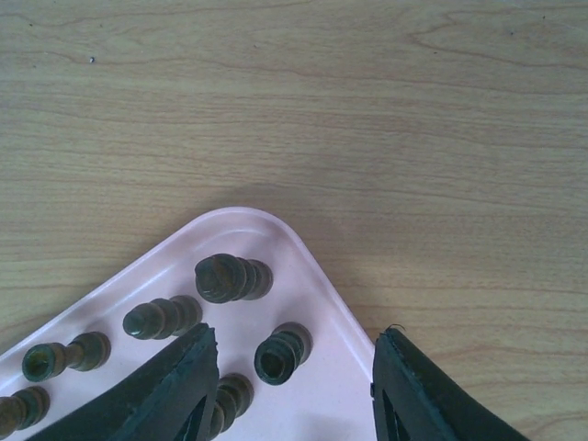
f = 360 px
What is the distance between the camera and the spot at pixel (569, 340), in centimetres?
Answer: Approximately 13.9 cm
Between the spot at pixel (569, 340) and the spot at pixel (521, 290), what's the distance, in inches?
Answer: Approximately 1.0 in
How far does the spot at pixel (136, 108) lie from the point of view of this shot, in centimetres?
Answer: Approximately 18.7 cm
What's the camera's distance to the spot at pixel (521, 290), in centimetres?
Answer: Approximately 14.5 cm
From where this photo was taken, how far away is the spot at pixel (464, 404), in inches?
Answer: Approximately 2.3 in
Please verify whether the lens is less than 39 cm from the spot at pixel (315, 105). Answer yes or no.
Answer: Yes
